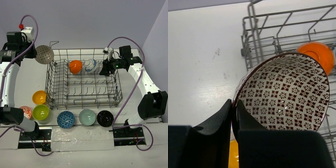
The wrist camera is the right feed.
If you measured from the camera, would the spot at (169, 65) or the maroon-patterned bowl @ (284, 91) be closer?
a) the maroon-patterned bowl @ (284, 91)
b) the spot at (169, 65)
a

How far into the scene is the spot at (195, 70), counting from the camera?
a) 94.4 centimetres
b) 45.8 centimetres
b

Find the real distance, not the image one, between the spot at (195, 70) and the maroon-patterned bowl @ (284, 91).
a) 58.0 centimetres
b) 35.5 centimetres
b

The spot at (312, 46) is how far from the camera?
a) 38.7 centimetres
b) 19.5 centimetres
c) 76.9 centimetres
a

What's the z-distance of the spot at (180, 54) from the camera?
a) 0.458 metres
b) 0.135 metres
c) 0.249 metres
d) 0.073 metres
a

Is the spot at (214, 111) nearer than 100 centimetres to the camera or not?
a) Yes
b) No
a

